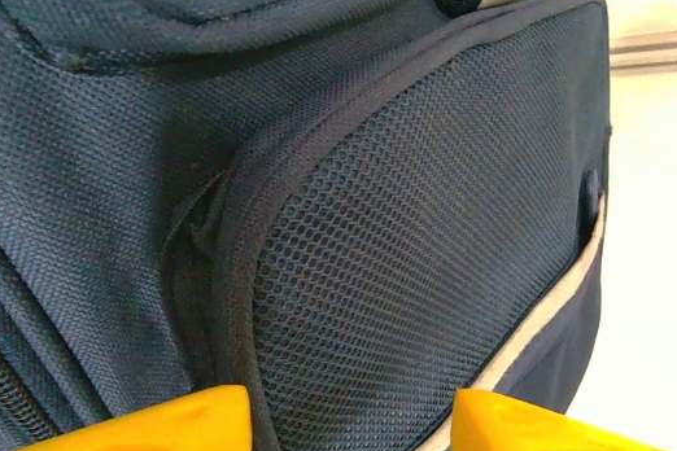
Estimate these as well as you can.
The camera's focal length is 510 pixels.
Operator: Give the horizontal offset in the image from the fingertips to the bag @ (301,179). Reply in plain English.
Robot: The horizontal offset in the image from the tool tip to the bag is 1.0 centimetres left.
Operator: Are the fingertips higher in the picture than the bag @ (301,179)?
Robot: No.
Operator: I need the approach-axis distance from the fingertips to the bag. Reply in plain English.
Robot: In the gripper's forward direction, the gap from the tips to the bag measures 2.0 centimetres.
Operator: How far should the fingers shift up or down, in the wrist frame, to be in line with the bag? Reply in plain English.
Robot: In the wrist camera image, the vertical offset of the bag from the gripper's pointing line is 3.9 centimetres up.
